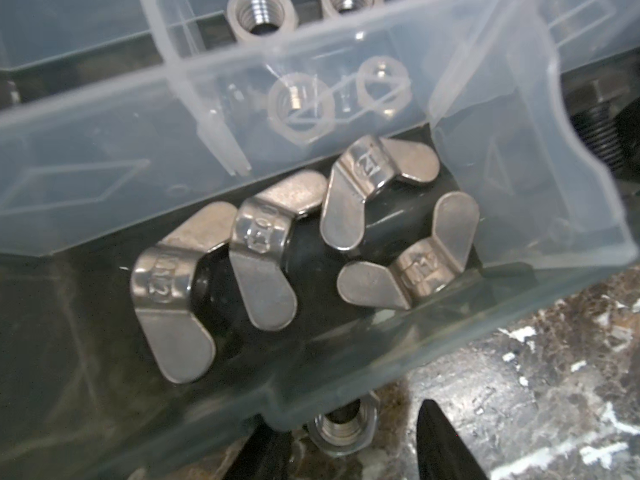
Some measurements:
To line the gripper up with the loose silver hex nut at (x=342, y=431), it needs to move 0.3 cm to the left.
